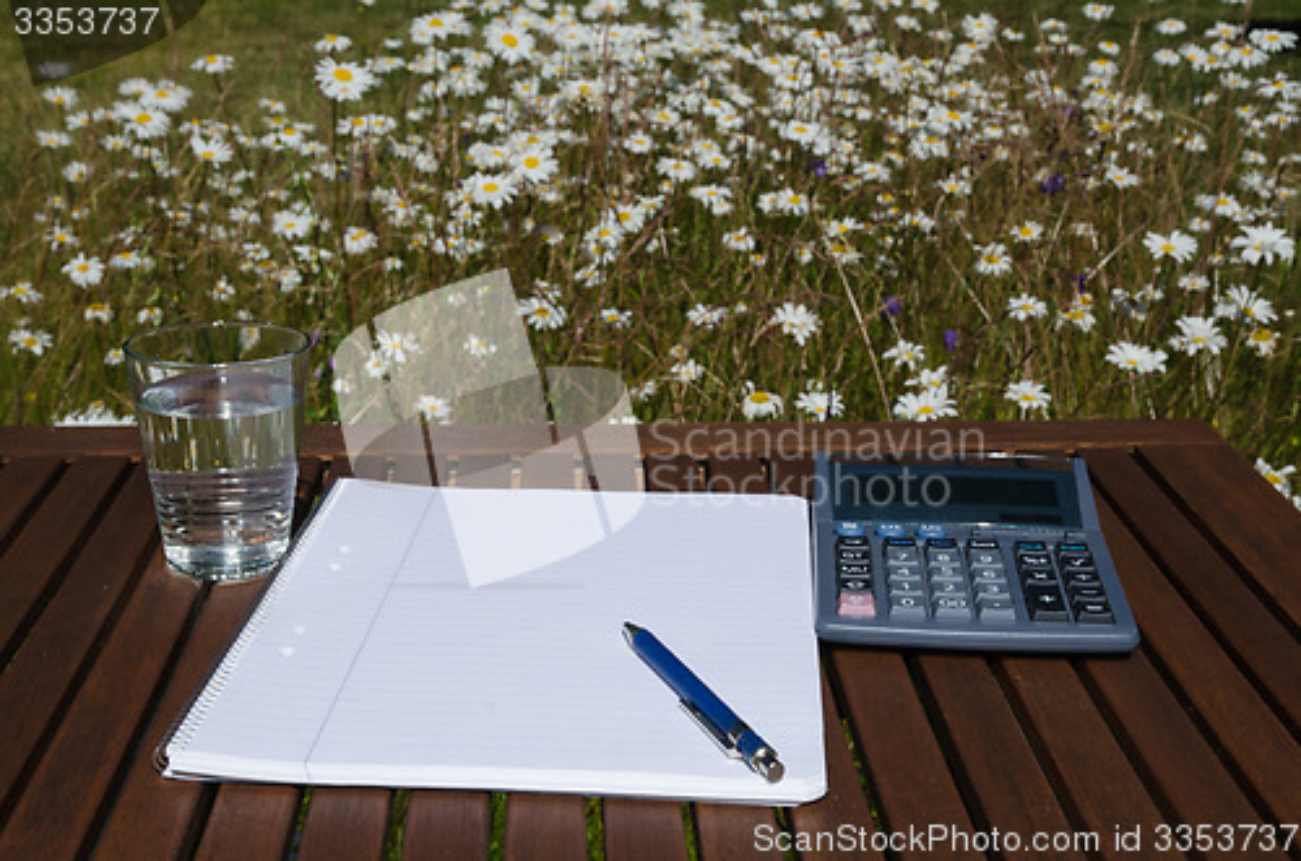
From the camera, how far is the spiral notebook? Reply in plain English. It's roughly 77.3 cm from the lens.
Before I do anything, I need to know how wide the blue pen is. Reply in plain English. Probably around 1.2 cm.
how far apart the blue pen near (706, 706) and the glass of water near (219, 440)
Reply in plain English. I'd say 23.1 cm.
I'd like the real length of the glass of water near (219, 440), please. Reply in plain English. 10.2 cm end to end.
